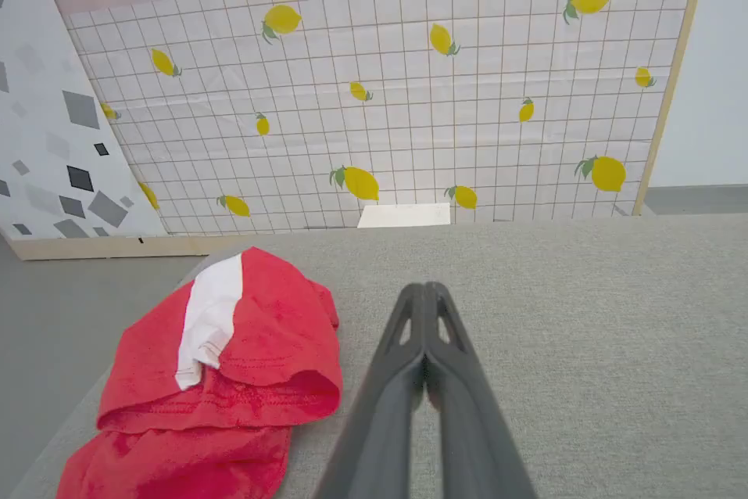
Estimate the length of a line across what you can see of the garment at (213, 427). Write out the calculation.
Real size ≈ 12.0 cm
Edge pixels: (105, 387), (288, 455)
Apparent size = sqrt((288 - 105)^2 + (455 - 387)^2) = 195 px
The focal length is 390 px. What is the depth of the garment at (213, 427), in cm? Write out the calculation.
Depth = focal length * real size / apparent size = 390 * 12.0 / 195 = 24.0 cm
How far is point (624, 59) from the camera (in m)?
0.772
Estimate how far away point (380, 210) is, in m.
1.000
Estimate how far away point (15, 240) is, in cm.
117.3
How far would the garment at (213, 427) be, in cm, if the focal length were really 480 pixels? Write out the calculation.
Depth = focal length * real size / apparent size = 480 * 12.0 / 195 = 29.5 cm
